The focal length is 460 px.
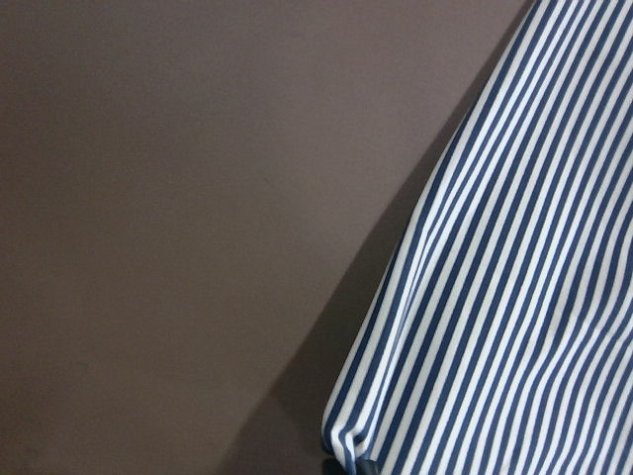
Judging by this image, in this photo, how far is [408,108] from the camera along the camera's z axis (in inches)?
8.00

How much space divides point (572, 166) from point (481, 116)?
48 mm

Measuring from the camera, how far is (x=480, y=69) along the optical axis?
0.20 metres

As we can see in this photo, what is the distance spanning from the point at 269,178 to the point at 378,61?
7.1 cm

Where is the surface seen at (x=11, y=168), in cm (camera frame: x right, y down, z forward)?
(-13.2, -3.1, 19.7)

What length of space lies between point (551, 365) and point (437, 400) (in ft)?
0.17

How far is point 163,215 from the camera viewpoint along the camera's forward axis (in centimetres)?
19.7

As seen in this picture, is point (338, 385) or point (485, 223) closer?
point (338, 385)

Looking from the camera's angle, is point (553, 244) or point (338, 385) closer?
point (338, 385)

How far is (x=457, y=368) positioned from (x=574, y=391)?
5.4cm

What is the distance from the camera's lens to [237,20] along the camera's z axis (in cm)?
20.4

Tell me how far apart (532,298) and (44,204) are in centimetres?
21.3

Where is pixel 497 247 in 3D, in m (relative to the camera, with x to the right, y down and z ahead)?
(0.077, 0.003, 0.198)

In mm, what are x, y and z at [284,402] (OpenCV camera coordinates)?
(-14, 68, 192)

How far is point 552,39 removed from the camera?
208mm

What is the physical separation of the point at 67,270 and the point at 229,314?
71mm

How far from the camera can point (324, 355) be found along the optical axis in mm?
194

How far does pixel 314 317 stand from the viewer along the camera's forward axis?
195 mm

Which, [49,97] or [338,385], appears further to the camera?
[49,97]

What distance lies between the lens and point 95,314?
0.19 m

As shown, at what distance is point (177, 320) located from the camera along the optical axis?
0.19m
